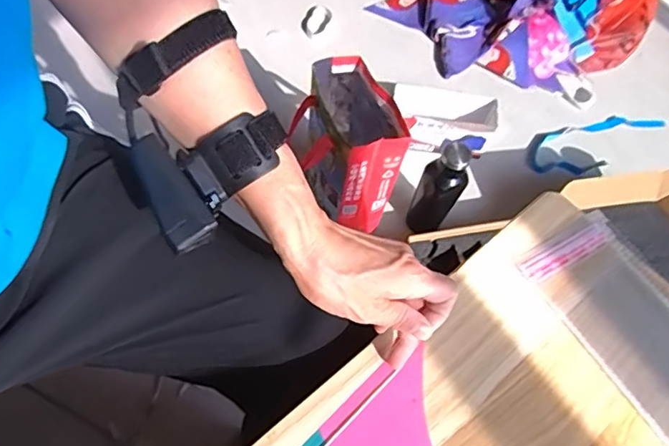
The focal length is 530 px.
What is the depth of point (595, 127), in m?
1.156
